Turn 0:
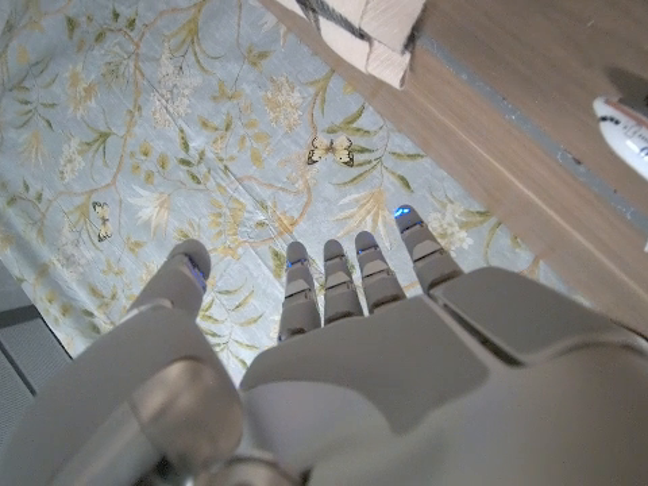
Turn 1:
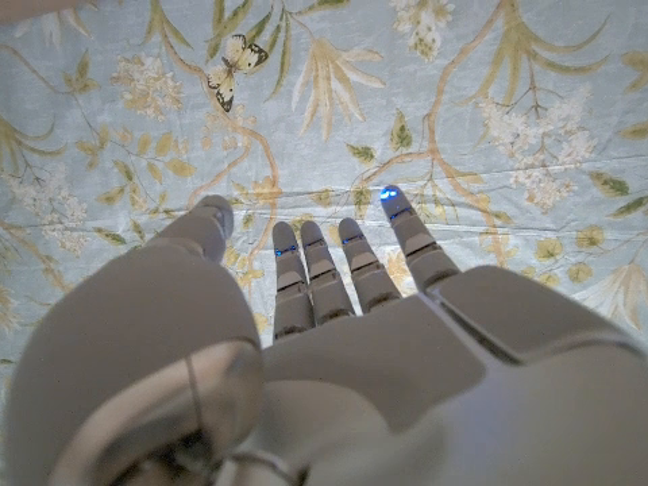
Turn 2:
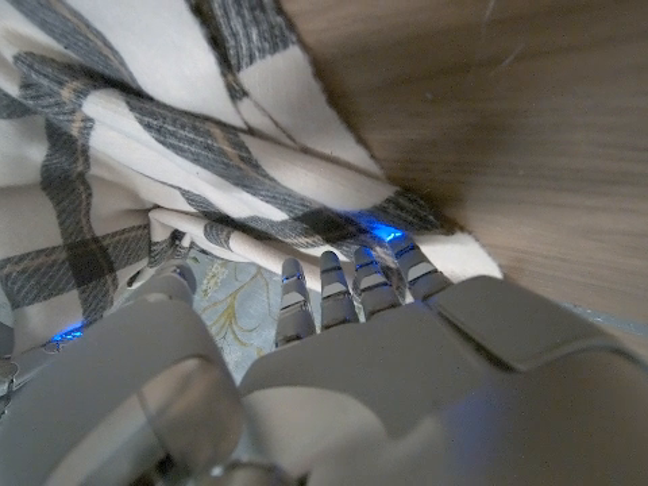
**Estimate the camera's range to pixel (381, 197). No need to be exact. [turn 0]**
roughly 51 cm

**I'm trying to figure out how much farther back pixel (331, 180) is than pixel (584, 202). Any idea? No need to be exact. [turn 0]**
roughly 27 cm

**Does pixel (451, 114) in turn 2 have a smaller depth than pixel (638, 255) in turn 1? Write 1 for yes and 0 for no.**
1

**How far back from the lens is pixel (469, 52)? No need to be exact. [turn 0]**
roughly 21 cm

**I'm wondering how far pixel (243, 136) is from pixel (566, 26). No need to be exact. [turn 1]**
roughly 38 cm

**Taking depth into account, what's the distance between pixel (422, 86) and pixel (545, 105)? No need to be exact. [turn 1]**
roughly 14 cm

